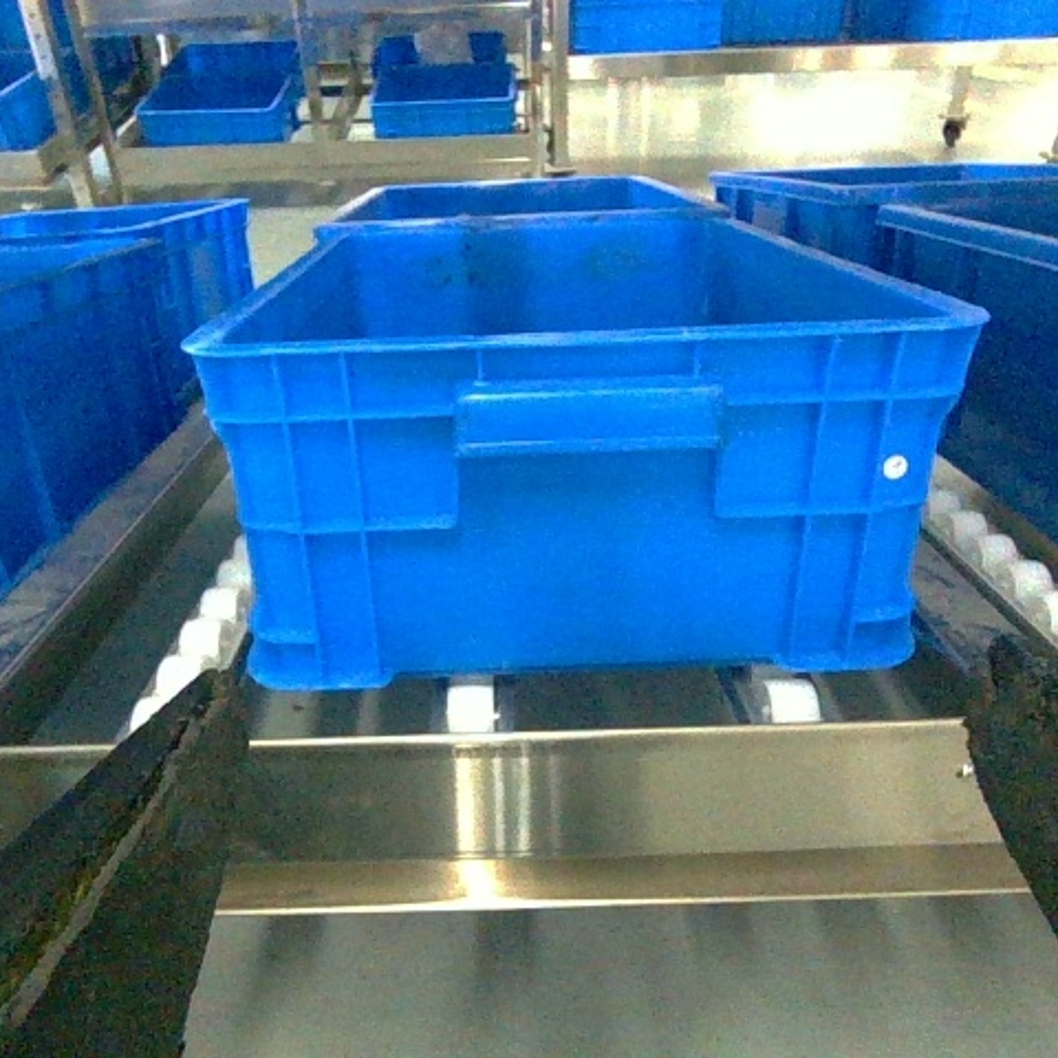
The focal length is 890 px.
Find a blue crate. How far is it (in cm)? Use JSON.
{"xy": [554, 441], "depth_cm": 34.6}
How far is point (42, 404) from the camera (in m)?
0.558
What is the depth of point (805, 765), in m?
0.362
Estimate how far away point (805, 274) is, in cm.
52.2
